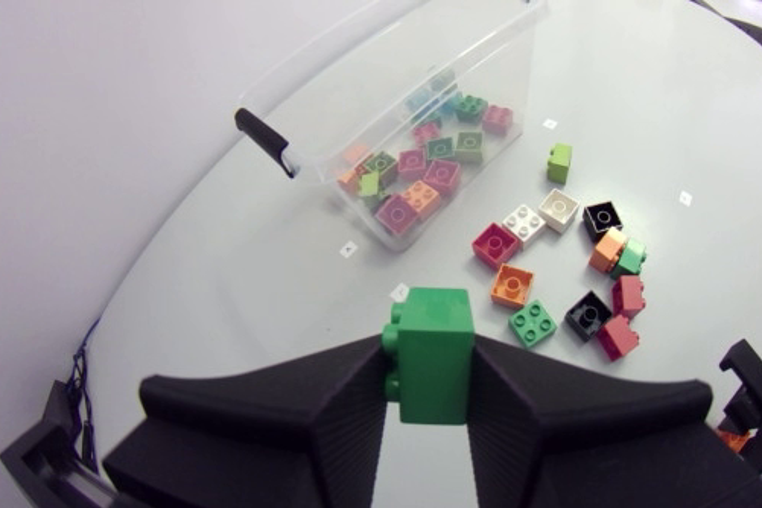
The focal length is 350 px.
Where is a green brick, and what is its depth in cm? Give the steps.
Location: (533, 324)
Edge pixels: (521, 308), (542, 339)
Size in the image = √((542 − 521)² + (339 − 308)²) = 37 px
Actual size ≈ 3.2 cm
Distance = focal length × actual size / size in the image = 350 × 3.2 / 37 = 30.3 cm
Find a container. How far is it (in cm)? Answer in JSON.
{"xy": [390, 107], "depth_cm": 20.8}
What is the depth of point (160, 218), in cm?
51.2
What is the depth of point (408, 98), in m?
0.212
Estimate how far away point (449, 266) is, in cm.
34.4
